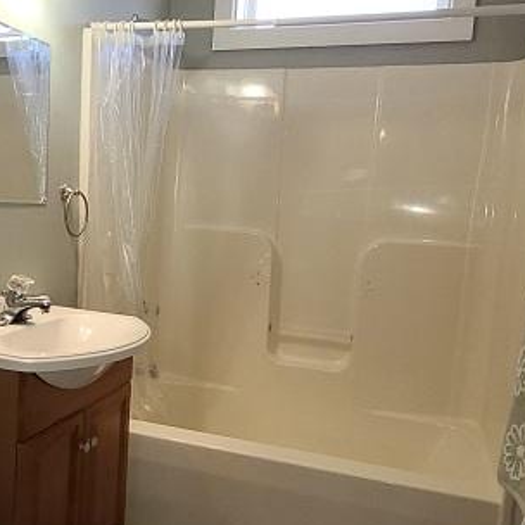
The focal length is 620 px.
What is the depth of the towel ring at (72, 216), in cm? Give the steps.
Opposite edges: (70, 186), (78, 240)
Real span ≈ 20.2 cm
Apparent span = sqrt((78 - 70)^2 + (240 - 186)^2) = 55 px
Depth = focal length * real span / apparent span = 620 * 20.2 / 55 = 227.7 cm
